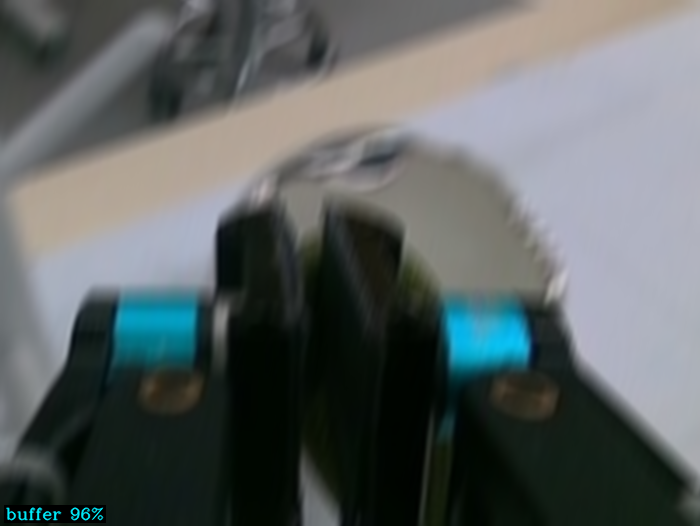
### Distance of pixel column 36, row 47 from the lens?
57.0 inches.

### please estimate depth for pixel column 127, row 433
2.4 inches.

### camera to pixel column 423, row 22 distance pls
70.0 inches.

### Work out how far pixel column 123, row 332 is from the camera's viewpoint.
3.2 inches.

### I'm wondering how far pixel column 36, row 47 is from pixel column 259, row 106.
45.5 inches.

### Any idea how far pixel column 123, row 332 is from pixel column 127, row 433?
0.9 inches.

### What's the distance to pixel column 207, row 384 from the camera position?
2.7 inches.

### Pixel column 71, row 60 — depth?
59.2 inches.

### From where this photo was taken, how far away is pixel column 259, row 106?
19.8 inches.

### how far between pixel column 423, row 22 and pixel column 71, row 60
31.7 inches.

